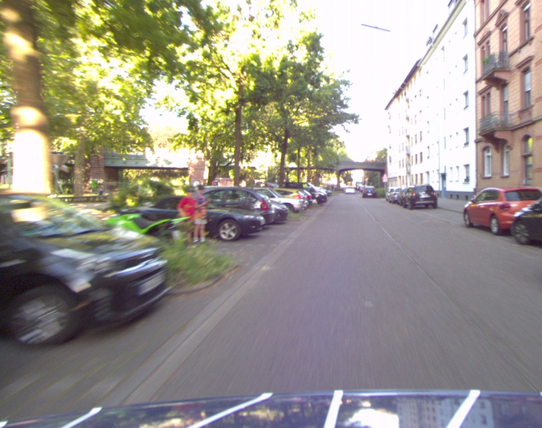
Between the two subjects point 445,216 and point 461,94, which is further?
point 461,94

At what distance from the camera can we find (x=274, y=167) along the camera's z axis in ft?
212

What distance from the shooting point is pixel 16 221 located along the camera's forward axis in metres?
4.77

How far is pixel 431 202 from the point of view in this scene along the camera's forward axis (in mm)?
24683

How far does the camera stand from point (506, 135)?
21.5 m

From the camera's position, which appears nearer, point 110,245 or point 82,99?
point 110,245

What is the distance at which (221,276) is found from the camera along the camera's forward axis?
23.3ft

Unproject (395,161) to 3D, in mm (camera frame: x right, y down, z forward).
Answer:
(23677, -9831, 72145)

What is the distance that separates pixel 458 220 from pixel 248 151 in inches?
1351

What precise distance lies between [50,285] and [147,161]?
64.6m

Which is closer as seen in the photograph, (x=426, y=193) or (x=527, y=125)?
(x=527, y=125)

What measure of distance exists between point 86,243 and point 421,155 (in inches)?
1991

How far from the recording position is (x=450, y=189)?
1401 inches

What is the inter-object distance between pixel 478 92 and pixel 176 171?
64765mm

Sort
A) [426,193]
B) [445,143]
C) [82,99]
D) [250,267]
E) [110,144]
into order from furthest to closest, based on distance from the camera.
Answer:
[110,144] > [445,143] > [426,193] > [82,99] > [250,267]

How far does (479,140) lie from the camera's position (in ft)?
87.8

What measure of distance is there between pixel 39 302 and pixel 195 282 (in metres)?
2.45

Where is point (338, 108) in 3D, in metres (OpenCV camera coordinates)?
(5.69, -8.56, 31.59)

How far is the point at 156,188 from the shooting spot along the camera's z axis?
972 inches

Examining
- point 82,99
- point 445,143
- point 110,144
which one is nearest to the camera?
point 82,99

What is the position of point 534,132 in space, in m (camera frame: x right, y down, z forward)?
(13.88, -4.26, 18.90)

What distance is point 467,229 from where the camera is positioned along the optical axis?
44.3 feet

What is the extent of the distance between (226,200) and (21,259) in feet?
32.7
